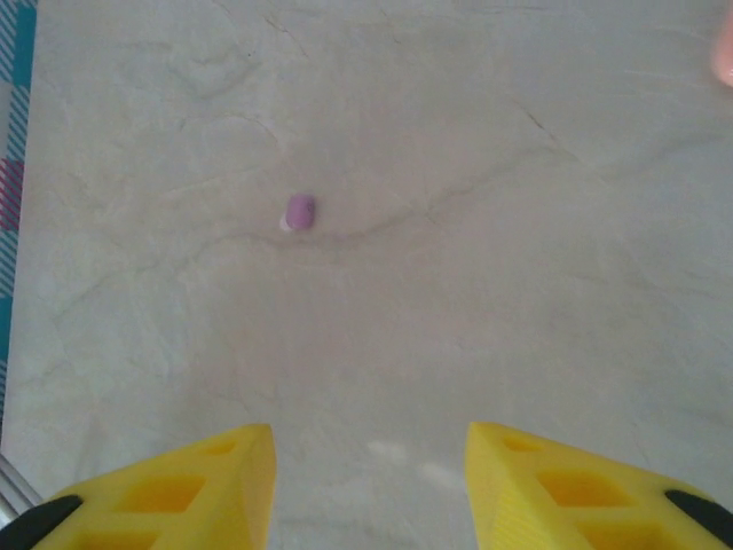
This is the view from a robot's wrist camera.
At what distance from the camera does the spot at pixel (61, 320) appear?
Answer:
0.452 m
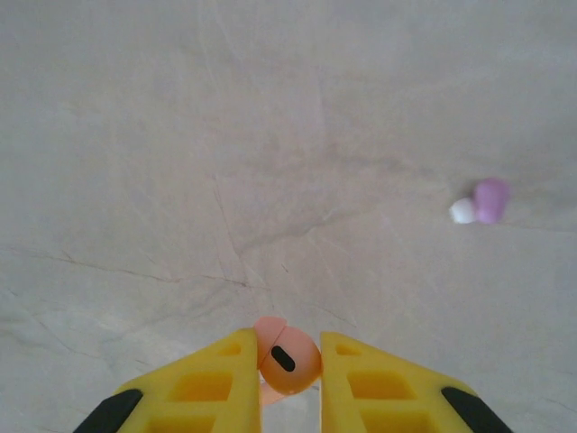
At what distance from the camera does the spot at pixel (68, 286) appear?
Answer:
0.195 m
